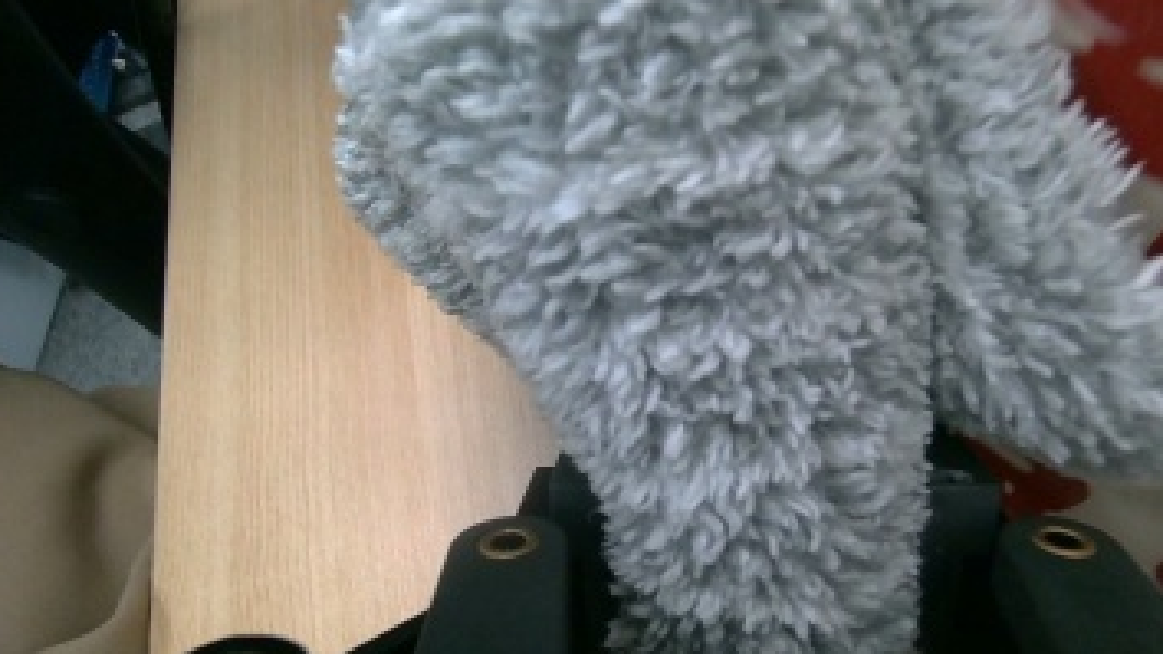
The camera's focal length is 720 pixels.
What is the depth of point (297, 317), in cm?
20.3
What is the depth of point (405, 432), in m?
0.18
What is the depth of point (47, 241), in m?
0.28
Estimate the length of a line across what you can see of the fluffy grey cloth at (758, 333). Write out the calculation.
Physical size ≈ 6.0 cm
Edges: (555, 428), (1119, 167)
Size in pixels = √((1119 − 555)² + (428 − 167)²) = 621 px
